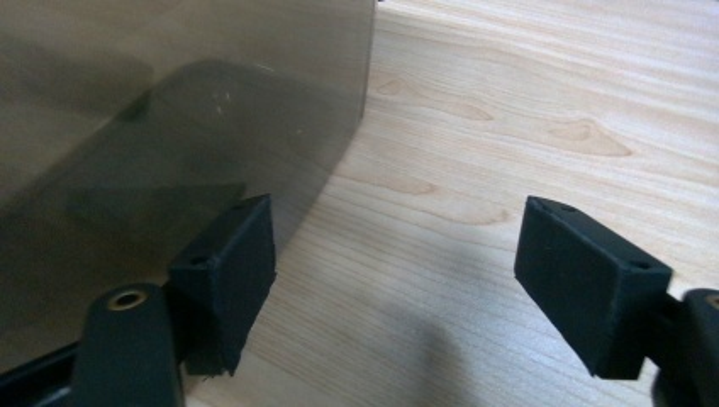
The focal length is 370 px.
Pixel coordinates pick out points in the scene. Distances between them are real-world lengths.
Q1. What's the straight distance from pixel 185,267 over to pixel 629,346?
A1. ~8.4 centimetres

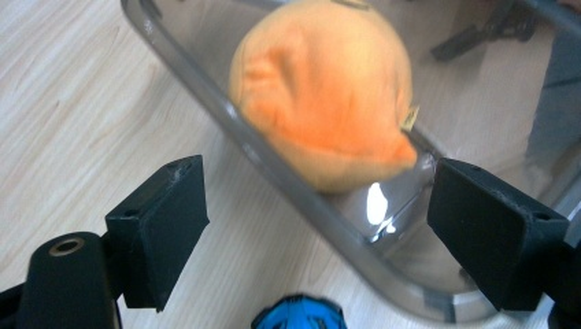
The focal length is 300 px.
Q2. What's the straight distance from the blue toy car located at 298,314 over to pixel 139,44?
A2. ~29.5 centimetres

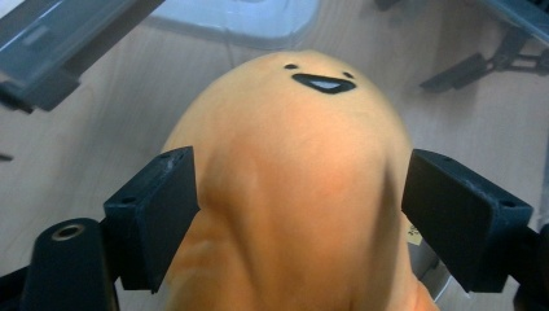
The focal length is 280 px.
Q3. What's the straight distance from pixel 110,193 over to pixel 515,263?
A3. ~22.0 centimetres

